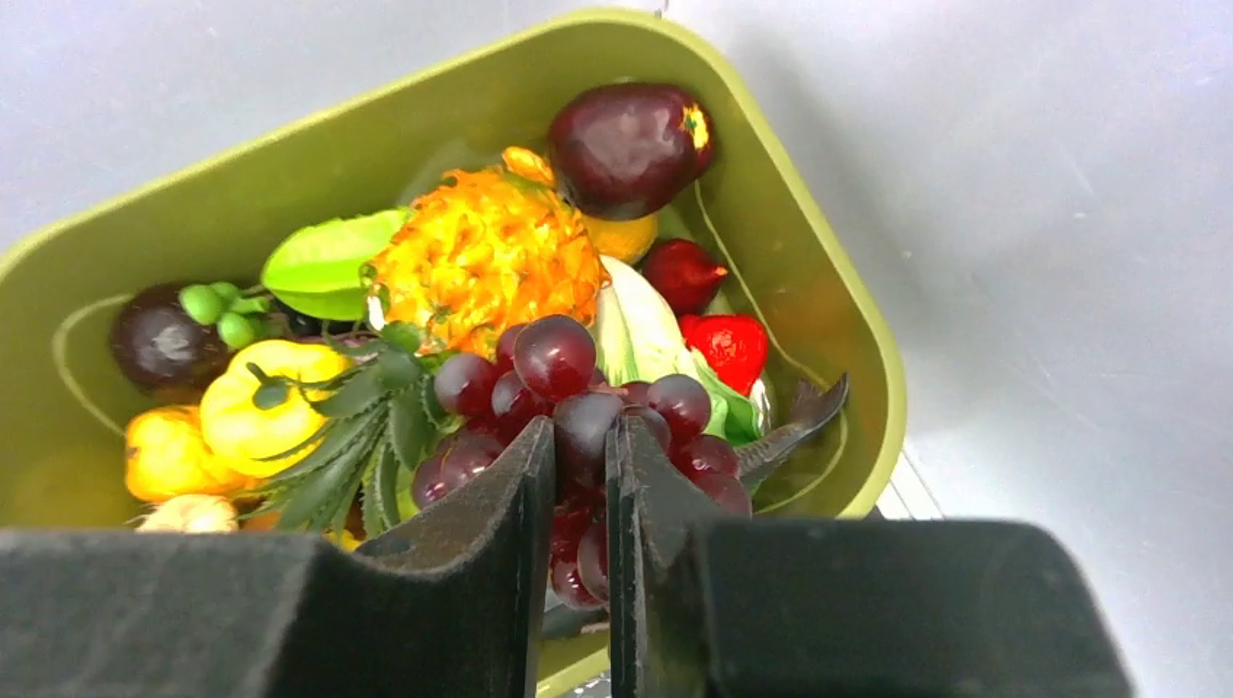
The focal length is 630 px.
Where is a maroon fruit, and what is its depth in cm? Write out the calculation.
Pixel: (631, 134)
Opposite edges: (548, 151), (713, 151)
Apparent span = 713 - 548 = 165 px
Actual span ≈ 7.3 cm
Distance from the camera = focal length * actual span / apparent span = 630 * 7.3 / 165 = 27.9 cm
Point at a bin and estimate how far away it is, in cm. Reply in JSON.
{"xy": [198, 226], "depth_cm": 29.5}
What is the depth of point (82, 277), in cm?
29.1
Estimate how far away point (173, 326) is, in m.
0.295
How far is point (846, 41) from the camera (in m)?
0.253
